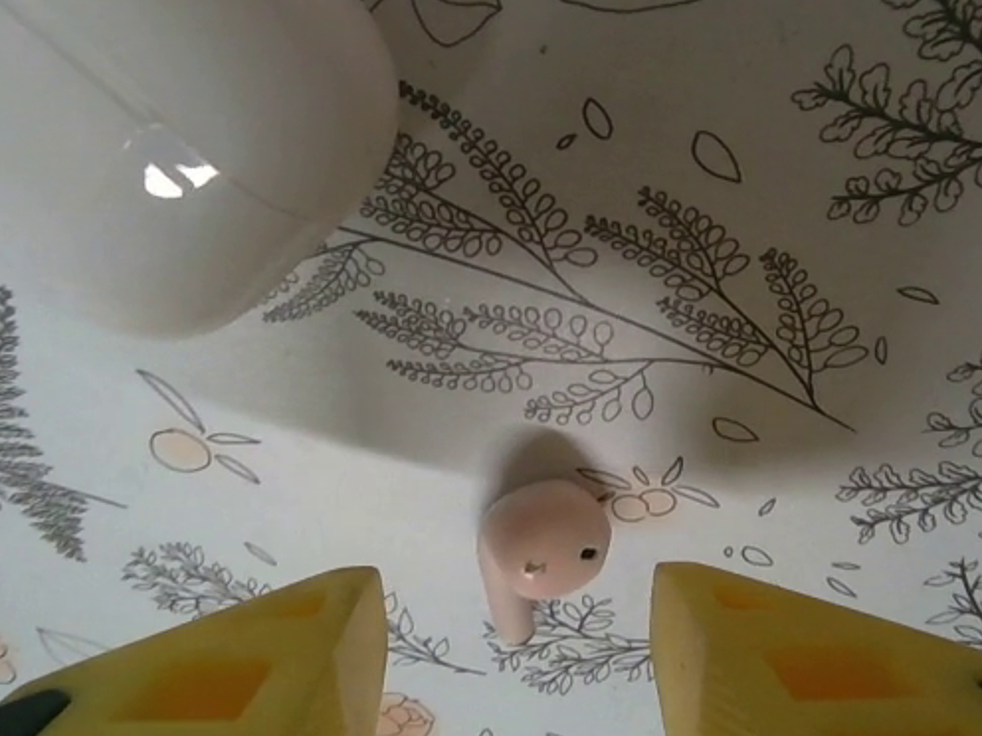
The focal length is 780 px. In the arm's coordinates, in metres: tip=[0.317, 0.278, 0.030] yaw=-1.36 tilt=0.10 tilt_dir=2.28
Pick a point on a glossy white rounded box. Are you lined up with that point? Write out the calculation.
Glossy white rounded box: at (90, 90)
Going straight down, the gripper lands at: (523, 543)
Offset right in the picture ≈ -0.033 m
Offset up in the picture ≈ 0.062 m
Picture right, in the arm's axes = (cos(yaw), sin(yaw)) = (cos(-1.36), sin(-1.36)) = (0.209, -0.978)
Picture up, in the arm's axes = (-sin(yaw), cos(yaw)) = (0.978, 0.209)
Move = offset right · picture right + offset up · picture up = -0.033 · (0.209, -0.978) + 0.062 · (0.978, 0.209) = (0.054, 0.045) m
New position = tip + move = (0.317, 0.278) + (0.054, 0.045) = (0.371, 0.323) m
Length of the move = √(0.054² + 0.045²) = 0.070 m
Lined up (within 0.02 m)? 0.070 ≥ 0.02, so no
